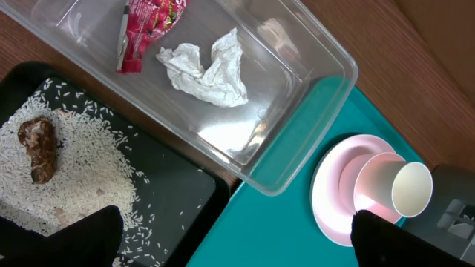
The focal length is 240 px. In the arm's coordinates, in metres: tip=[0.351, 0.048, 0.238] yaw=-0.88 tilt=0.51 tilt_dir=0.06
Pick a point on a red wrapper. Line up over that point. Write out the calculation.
Red wrapper: at (152, 15)
Spot straight below the gripper: (181, 149)
Gap right in the picture ≈ -0.035 m
Gap up in the picture ≈ 0.160 m
Picture right, in the arm's axes = (cos(yaw), sin(yaw)) = (cos(-0.88), sin(-0.88)) = (0.637, -0.771)
Picture up, in the arm's axes = (-sin(yaw), cos(yaw)) = (0.771, 0.637)
Move = gap right × picture right + gap up × picture up = -0.035 × (0.637, -0.771) + 0.160 × (0.771, 0.637) = (0.101, 0.129) m
Goal = tip + move = (0.351, 0.048) + (0.101, 0.129) = (0.452, 0.177) m
Length of the move = √(0.101² + 0.129²) = 0.164 m
Lined up before moving (within 0.02 m)? 0.164 ≥ 0.02, so no
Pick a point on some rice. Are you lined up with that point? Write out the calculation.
Rice: at (94, 169)
Spot straight below the gripper: (181, 149)
Gap right in the picture ≈ -0.105 m
Gap up in the picture ≈ -0.021 m
Picture right, in the arm's axes = (cos(yaw), sin(yaw)) = (cos(-0.88), sin(-0.88)) = (0.637, -0.771)
Picture up, in the arm's axes = (-sin(yaw), cos(yaw)) = (0.771, 0.637)
Move = gap right × picture right + gap up × picture up = -0.105 × (0.637, -0.771) + (-0.021) × (0.771, 0.637) = (-0.083, 0.068) m
Goal = tip + move = (0.351, 0.048) + (-0.083, 0.068) = (0.268, 0.116) m
Length of the move = √((-0.083)² + 0.068²) = 0.107 m
Lined up (within 0.02 m)? 0.107 ≥ 0.02, so no
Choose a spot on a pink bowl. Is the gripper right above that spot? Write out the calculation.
Pink bowl: at (355, 202)
Spot straight below the gripper: (181, 149)
Gap right in the picture ≈ 0.249 m
Gap up in the picture ≈ -0.082 m
Picture right, in the arm's axes = (cos(yaw), sin(yaw)) = (cos(-0.88), sin(-0.88)) = (0.637, -0.771)
Picture up, in the arm's axes = (-sin(yaw), cos(yaw)) = (0.771, 0.637)
Move = gap right × picture right + gap up × picture up = 0.249 × (0.637, -0.771) + (-0.082) × (0.771, 0.637) = (0.095, -0.244) m
Goal = tip + move = (0.351, 0.048) + (0.095, -0.244) = (0.446, -0.196) m
Length of the move = √(0.095² + (-0.244)²) = 0.262 m
Lined up (within 0.02 m)? 0.262 ≥ 0.02, so no
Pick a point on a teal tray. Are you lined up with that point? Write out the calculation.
Teal tray: at (264, 233)
Spot straight below the gripper: (181, 149)
Gap right in the picture ≈ 0.123 m
Gap up in the picture ≈ -0.133 m
Picture right, in the arm's axes = (cos(yaw), sin(yaw)) = (cos(-0.88), sin(-0.88)) = (0.637, -0.771)
Picture up, in the arm's axes = (-sin(yaw), cos(yaw)) = (0.771, 0.637)
Move = gap right × picture right + gap up × picture up = 0.123 × (0.637, -0.771) + (-0.133) × (0.771, 0.637) = (-0.024, -0.180) m
Goal = tip + move = (0.351, 0.048) + (-0.024, -0.180) = (0.327, -0.132) m
Length of the move = √((-0.024)² + (-0.180)²) = 0.182 m
Lined up (within 0.02 m)? 0.182 ≥ 0.02, so no
